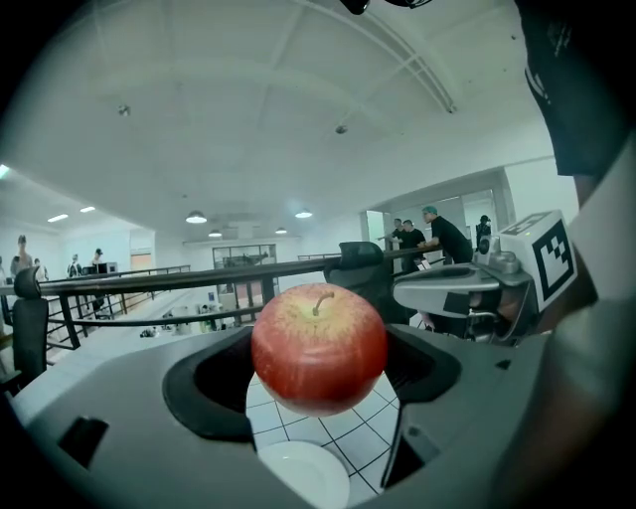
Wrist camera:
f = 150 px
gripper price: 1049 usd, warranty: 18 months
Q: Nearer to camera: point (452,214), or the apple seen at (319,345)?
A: apple seen at (319,345)
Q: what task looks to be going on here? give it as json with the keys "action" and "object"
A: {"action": "holding or moving", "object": "apple"}
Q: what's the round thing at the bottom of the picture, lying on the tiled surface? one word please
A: plate
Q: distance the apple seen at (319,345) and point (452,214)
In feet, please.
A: 17.0
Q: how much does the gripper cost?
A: the gripper costs 1049 usd.
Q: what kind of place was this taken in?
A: it's a big, bright indoor room with white walls, a white ceiling and black railings.
